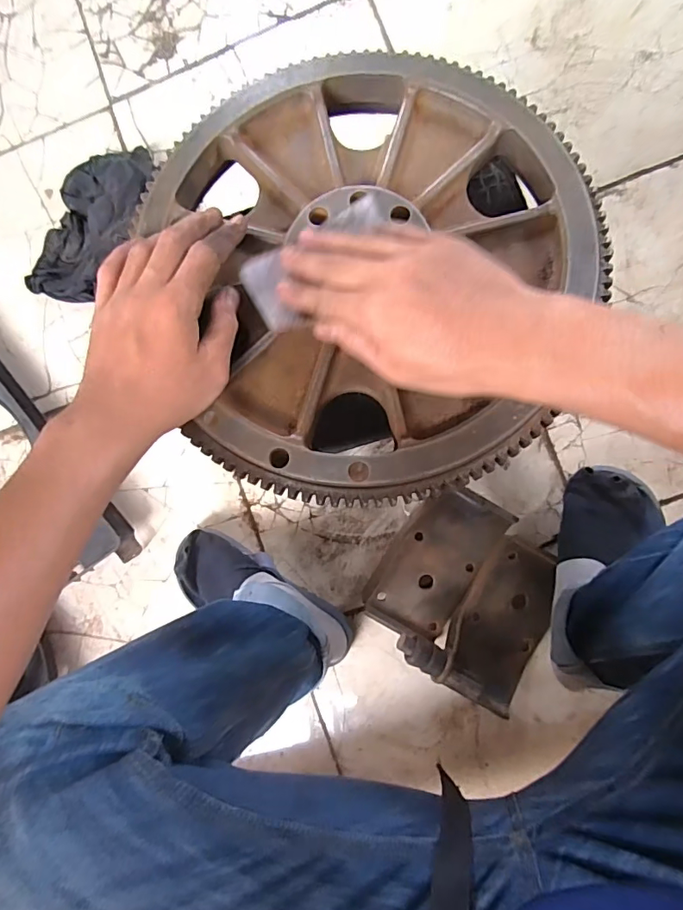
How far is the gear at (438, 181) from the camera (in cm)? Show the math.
Edges: (134, 231), (606, 231)
True size ~ 30.9 cm
Size in pixels = 606 - 134 = 472 px
Focal length ~ 490 px
Distance from the camera = focal length * true size / size in pixels = 490 * 30.9 / 472 = 32.1 cm
